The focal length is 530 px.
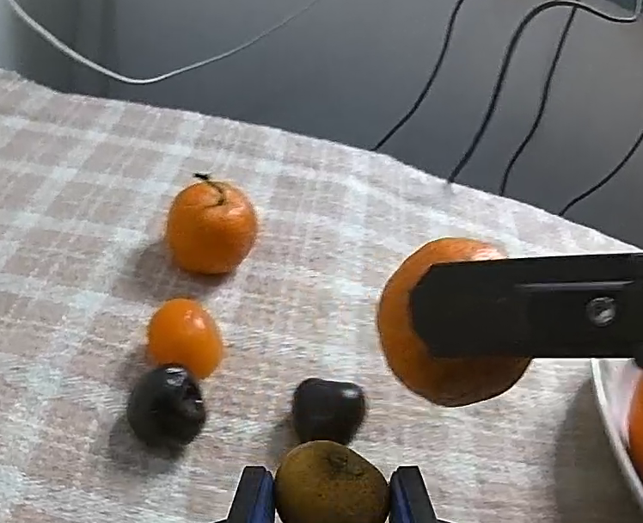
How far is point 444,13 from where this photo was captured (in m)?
0.39

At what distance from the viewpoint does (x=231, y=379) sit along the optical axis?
175 mm

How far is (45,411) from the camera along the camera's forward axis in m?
0.14

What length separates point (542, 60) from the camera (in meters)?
0.40

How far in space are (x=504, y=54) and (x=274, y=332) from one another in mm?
338

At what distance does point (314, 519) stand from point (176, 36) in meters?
0.42

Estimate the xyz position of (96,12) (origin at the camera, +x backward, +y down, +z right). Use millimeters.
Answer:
(-405, -228, -196)

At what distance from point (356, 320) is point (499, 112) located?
31.1 cm

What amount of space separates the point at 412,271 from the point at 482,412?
0.342 ft

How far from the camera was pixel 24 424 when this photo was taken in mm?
138

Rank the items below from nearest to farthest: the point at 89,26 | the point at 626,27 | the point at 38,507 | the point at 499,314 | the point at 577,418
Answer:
the point at 499,314 < the point at 38,507 < the point at 577,418 < the point at 626,27 < the point at 89,26

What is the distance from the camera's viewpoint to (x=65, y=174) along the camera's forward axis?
233 mm

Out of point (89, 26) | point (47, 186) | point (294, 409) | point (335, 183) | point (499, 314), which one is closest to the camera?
point (499, 314)

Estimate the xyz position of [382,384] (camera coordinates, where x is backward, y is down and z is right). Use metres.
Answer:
(-0.191, 0.045, 0.022)

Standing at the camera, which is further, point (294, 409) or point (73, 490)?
point (294, 409)

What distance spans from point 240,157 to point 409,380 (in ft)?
0.63

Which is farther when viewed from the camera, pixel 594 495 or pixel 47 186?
pixel 47 186

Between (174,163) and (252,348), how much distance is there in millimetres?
120

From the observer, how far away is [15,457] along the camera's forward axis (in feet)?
0.42

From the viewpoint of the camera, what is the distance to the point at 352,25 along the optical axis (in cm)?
40.3

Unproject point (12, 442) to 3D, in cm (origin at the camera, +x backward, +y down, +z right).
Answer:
(-13.2, 5.0, -9.3)

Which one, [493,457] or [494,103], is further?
[494,103]

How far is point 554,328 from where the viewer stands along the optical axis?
3.18 inches
